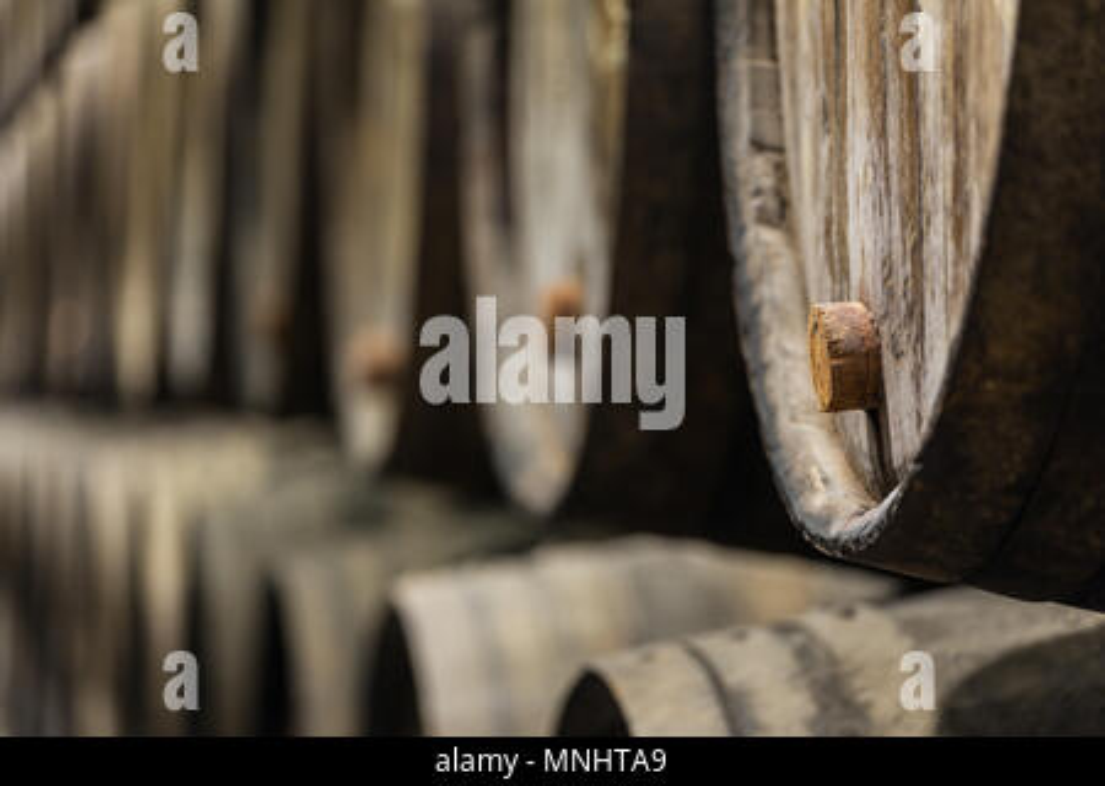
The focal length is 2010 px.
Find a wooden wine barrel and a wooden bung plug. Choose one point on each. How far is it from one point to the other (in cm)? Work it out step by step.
Wooden wine barrel: at (566, 622), depth ≈ 180.5 cm
Wooden bung plug: at (845, 357), depth ≈ 110.1 cm
Gap across the image ≈ 27.0 cm
Depth gap = 180.5 - 110.1 = 70.4 cm
Distance = √(gap across the image² + depth gap²) = √(27.0² + 70.4²) = 75.4 cm
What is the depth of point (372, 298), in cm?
218.9
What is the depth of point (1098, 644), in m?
1.23
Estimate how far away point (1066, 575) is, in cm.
101.7
